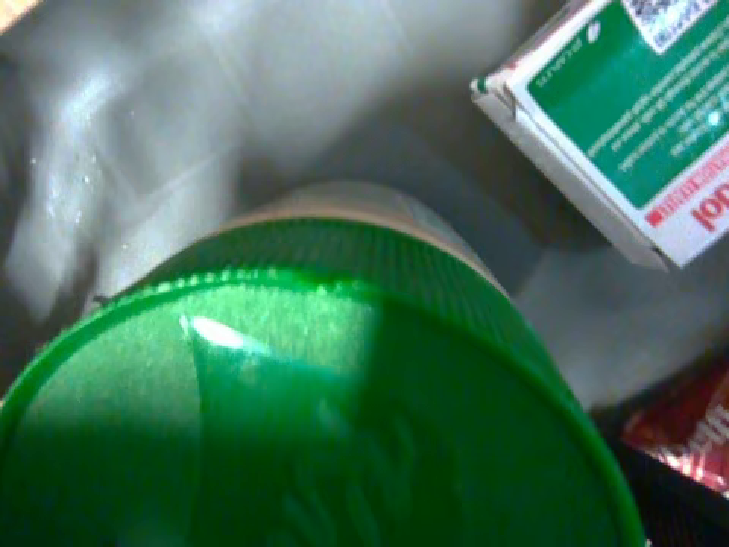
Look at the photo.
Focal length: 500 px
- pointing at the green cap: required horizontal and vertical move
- left 0.0 cm, up 3.7 cm
